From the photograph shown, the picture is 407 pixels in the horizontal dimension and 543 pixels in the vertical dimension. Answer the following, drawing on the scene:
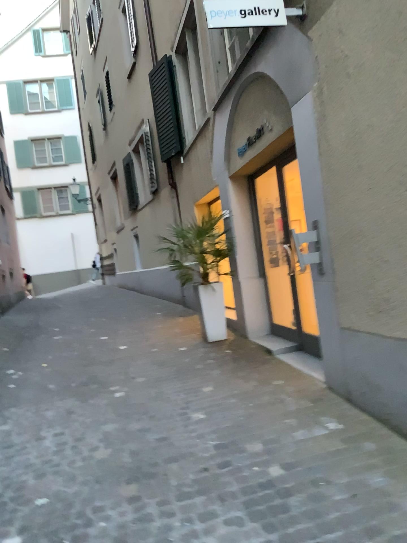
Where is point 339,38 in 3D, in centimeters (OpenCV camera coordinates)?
(82, -137, 272)

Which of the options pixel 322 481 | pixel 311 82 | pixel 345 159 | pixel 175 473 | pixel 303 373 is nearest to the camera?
pixel 322 481

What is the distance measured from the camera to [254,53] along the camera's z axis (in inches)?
157

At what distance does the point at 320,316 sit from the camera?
11.2 feet

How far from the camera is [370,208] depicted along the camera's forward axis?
8.46ft

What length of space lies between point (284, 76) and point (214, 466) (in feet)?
9.24

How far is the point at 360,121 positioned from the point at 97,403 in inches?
114

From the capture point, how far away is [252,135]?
4414 millimetres

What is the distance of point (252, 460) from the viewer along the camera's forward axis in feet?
8.35

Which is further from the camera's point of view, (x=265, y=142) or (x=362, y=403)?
(x=265, y=142)

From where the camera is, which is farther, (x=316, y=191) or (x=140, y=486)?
(x=316, y=191)

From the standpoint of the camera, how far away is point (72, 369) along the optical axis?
4934 millimetres

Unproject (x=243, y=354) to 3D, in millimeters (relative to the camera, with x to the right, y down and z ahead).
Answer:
(435, 935, 4766)

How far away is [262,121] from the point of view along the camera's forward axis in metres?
4.15

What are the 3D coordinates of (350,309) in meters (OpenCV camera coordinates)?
(0.97, 0.29, 2.97)

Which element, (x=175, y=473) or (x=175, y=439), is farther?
(x=175, y=439)

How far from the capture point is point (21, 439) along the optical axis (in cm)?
321

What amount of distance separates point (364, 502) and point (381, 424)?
30.1 inches

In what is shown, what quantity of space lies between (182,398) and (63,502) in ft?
4.67

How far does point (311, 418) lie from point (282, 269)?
6.54 ft

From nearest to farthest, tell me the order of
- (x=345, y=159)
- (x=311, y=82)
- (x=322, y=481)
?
(x=322, y=481) < (x=345, y=159) < (x=311, y=82)

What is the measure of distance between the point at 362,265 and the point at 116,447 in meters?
1.92

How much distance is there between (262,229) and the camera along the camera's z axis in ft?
16.0
